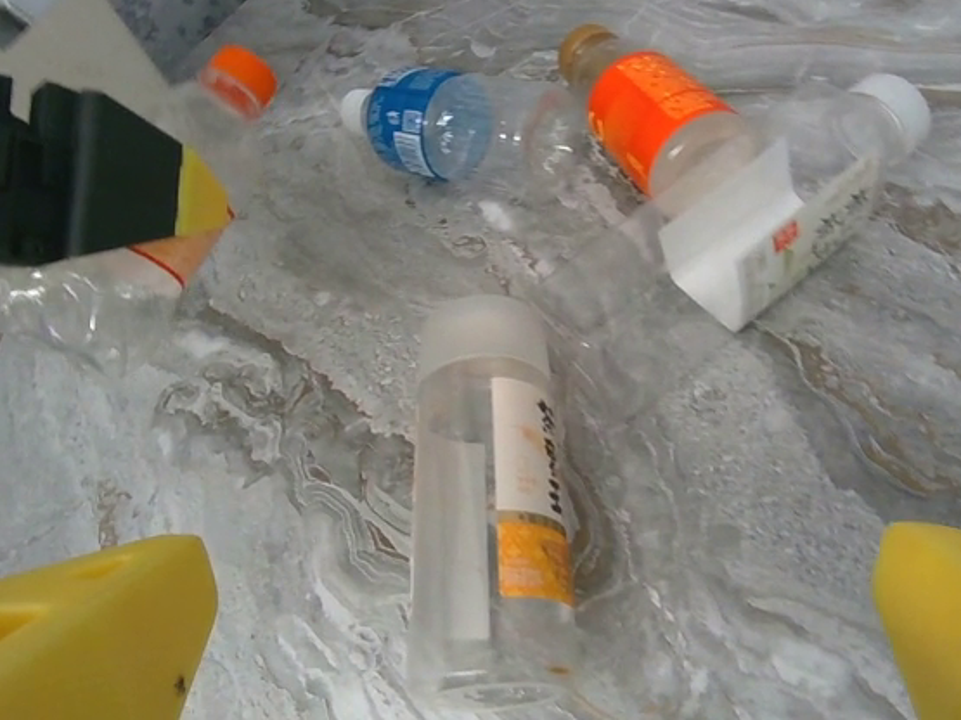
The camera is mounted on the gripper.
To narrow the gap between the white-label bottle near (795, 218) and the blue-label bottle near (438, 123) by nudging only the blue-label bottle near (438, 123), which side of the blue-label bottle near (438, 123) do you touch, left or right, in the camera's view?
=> left
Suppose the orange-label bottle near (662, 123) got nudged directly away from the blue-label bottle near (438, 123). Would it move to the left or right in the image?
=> right
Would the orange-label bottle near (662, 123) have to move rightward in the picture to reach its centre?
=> no
